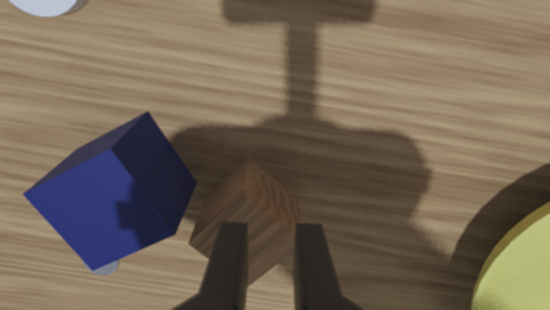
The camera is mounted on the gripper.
1. what depth is the point at 528,287 at
Give it in millimeters.
~220 mm
2. Let me know the depth of the point at 202,222. Give it in millimeters.
~178 mm
3. In terms of distance to the camera, which is greater: the point at 546,194 or the point at 127,27?
the point at 546,194
